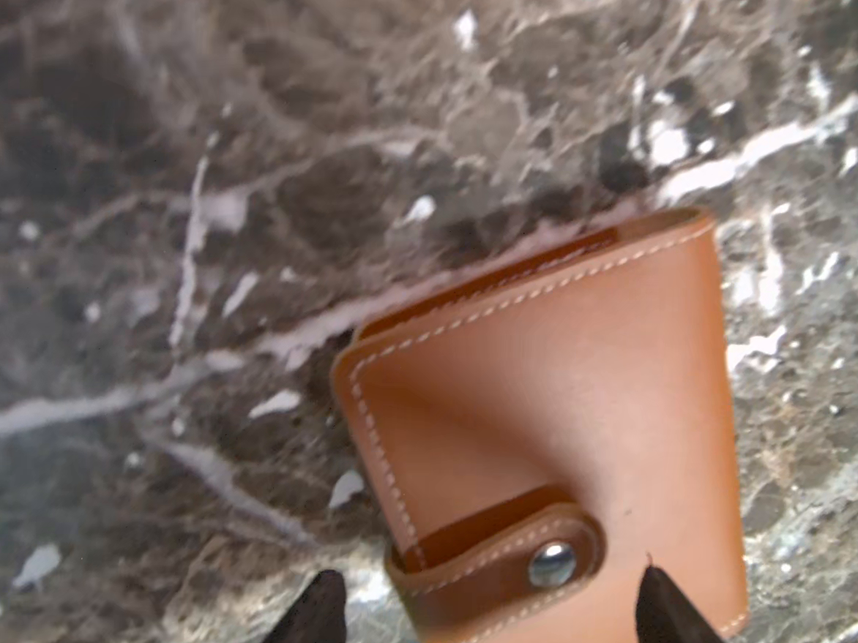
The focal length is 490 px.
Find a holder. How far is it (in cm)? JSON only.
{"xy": [557, 407], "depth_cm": 9.4}
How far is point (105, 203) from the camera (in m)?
0.08
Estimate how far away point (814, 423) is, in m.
0.14
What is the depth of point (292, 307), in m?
0.09
